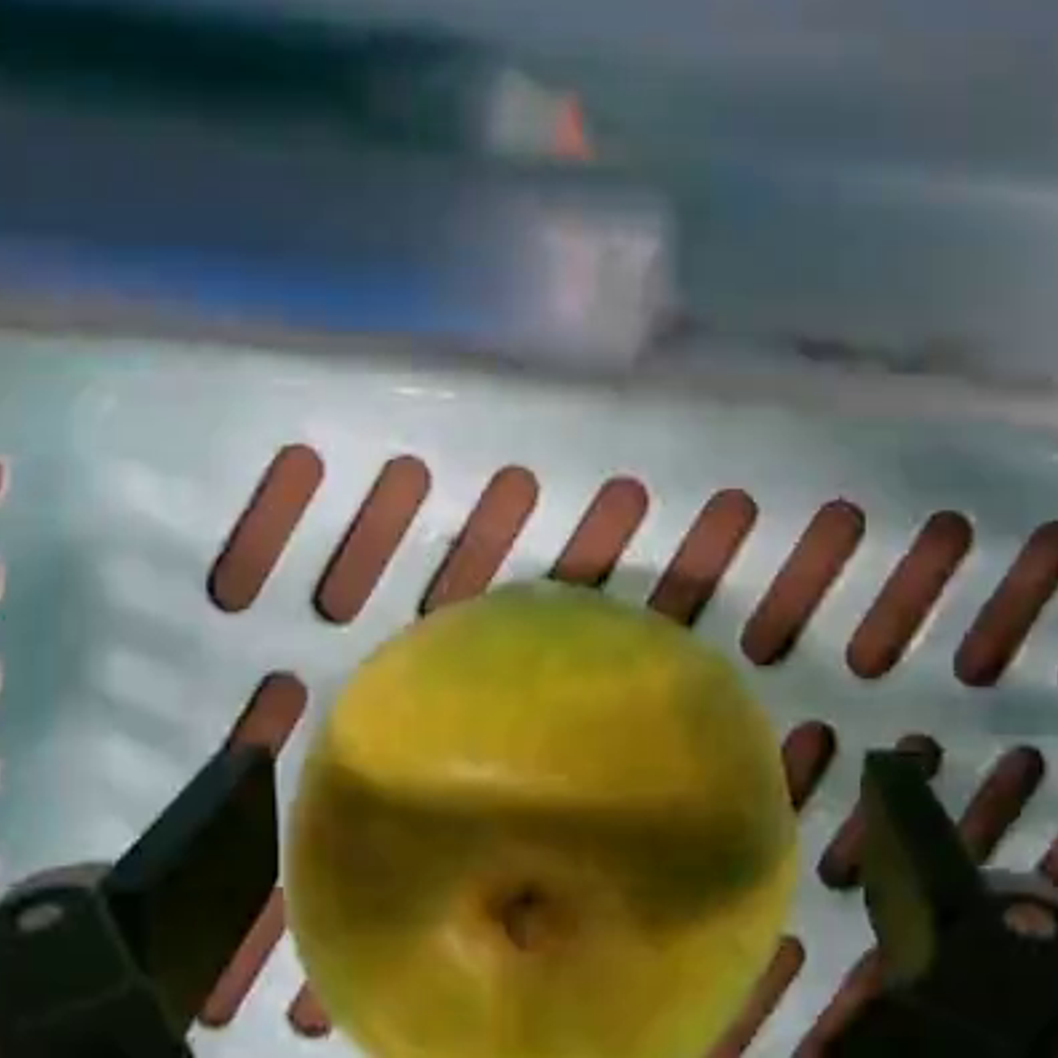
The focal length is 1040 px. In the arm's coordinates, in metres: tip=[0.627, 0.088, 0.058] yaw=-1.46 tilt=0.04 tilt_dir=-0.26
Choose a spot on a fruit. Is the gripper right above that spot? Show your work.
Fruit: pixel (546, 850)
Spot straight below the gripper: (575, 767)
Offset right in the image: about -0.004 m
Offset up in the image: about -0.005 m
Image right, in the arm's axes = (cos(yaw), sin(yaw)) = (cos(-1.46), sin(-1.46)) = (0.111, -0.994)
Image up, in the arm's axes = (-sin(yaw), cos(yaw)) = (0.994, 0.111)
Move = offset right * image right + offset up * image up = -0.004 * (0.111, -0.994) + (-0.005) * (0.994, 0.111) = (-0.005, 0.003) m
New position = tip + move = (0.627, 0.088) + (-0.005, 0.003) = (0.622, 0.091) m
Length of the move = sqrt((-0.005)^2 + 0.003^2) = 0.006 m
Lined up (within 0.02 m)? 0.006 < 0.02, so yes
